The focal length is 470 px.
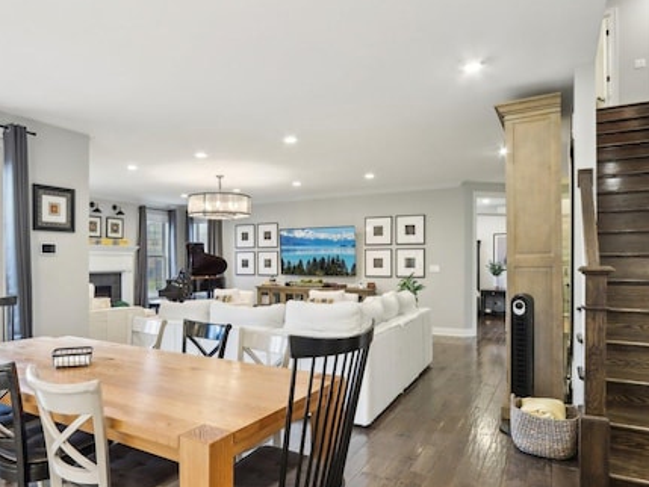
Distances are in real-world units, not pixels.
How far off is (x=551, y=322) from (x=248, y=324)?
2411 mm

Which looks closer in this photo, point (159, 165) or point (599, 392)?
point (599, 392)

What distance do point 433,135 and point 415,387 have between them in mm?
2729

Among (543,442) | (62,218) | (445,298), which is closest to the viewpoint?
(543,442)

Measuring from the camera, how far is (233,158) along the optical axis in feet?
20.1

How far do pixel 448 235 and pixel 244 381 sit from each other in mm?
6984

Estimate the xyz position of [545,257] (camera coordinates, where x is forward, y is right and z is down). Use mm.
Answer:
(3780, 1646, 116)

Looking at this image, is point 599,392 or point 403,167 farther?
point 403,167

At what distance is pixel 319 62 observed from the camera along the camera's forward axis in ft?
10.8

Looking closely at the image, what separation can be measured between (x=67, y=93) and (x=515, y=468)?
14.0 feet

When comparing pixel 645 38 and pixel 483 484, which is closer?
pixel 483 484

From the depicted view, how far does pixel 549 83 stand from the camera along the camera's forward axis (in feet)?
12.8

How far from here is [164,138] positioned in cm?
505

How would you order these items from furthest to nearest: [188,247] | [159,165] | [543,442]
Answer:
[188,247] > [159,165] > [543,442]

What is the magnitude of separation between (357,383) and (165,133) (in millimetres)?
4029

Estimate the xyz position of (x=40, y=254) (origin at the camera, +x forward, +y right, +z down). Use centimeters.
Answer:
(425, -280, 11)

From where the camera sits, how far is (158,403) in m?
1.72

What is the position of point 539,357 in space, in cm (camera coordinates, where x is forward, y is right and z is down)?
(380, 162, 89)

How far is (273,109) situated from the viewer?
13.9 ft

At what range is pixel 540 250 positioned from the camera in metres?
3.80

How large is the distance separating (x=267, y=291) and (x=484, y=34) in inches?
278

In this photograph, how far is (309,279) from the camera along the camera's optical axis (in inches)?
378

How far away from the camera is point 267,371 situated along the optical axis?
7.39 ft
